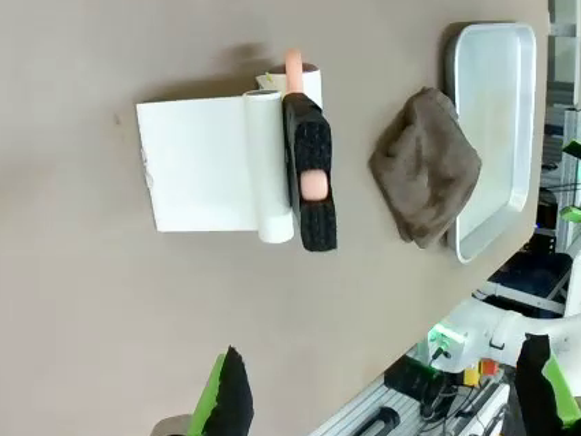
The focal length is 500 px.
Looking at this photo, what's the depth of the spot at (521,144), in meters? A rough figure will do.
That's 0.84 m.
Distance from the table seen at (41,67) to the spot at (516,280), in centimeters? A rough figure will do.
Estimated: 235 cm.
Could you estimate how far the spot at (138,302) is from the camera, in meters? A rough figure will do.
0.39 m.
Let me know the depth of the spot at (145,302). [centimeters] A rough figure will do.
Maybe 40 cm.
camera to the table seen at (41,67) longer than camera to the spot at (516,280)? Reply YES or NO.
NO
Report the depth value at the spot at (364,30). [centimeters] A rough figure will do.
Somewhere near 50 cm.
